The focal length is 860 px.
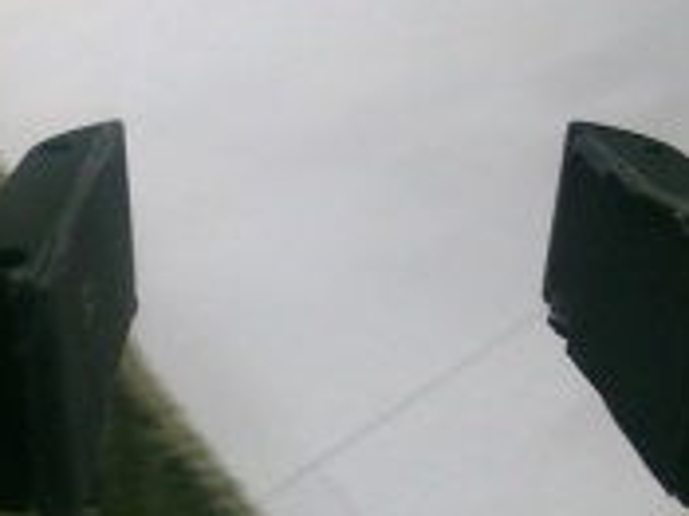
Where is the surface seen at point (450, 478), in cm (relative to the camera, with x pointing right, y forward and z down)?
(3.5, 28.8, 7.4)

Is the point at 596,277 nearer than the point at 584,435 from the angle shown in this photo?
Yes

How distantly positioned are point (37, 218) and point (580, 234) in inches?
2.45

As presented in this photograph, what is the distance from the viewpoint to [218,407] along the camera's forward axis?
0.288 m

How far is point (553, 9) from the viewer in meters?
0.483

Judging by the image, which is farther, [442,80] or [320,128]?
[442,80]

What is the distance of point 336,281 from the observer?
33.2 centimetres

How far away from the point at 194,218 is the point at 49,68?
109mm

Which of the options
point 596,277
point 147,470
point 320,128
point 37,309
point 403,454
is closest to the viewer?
point 37,309

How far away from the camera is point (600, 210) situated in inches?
3.95

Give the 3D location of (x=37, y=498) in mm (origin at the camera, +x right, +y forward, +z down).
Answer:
(-31, 82, 24)

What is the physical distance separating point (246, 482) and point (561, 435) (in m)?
0.114

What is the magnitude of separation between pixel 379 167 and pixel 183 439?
0.242m

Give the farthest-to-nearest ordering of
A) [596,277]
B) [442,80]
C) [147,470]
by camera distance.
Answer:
1. [442,80]
2. [147,470]
3. [596,277]

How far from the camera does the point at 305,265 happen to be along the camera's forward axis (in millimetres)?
335

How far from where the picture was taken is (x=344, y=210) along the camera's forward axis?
14.07 inches

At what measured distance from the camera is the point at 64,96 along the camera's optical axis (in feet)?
1.214

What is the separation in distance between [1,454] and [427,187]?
0.306 m

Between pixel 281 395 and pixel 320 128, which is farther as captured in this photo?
pixel 320 128

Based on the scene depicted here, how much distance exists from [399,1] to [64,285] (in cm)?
41.1

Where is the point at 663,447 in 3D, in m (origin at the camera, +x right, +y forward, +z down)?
(0.033, 0.090, 0.020)

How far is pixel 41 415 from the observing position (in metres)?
0.079

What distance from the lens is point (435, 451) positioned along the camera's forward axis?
294 mm
